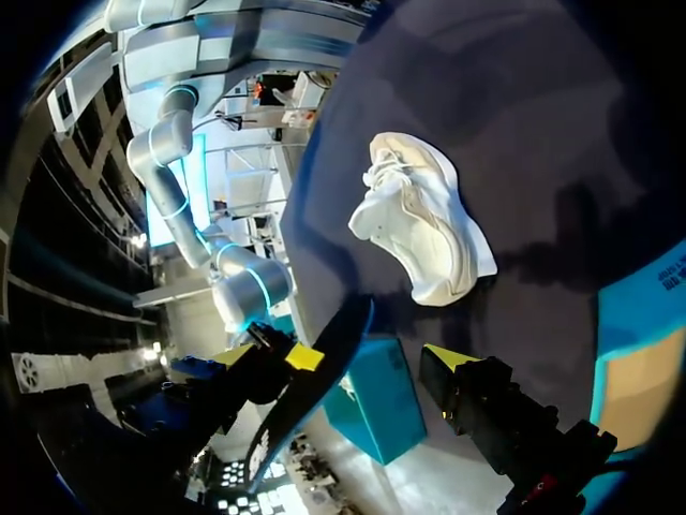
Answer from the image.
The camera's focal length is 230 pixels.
Q: What's the z-distance of the spot at <202, 192> from the camera?
A: 176.8 centimetres
Q: At what distance from the camera does the spot at <461, 281> appear?
A: 23.4 centimetres
Q: Which sits closer to the camera, the spot at <303, 111> or the spot at <167, 323>, in this frame?
A: the spot at <303, 111>
Q: Please determine whether the spot at <304, 307> is closer to the camera than the spot at <364, 442>. Return a boolean.
A: false
Q: Based on this photo, what's the distance between the spot at <364, 442> and the spot at <304, 307>?
A: 69.1 centimetres
Q: Camera distance of the spot at <181, 155>?
A: 40.9 centimetres
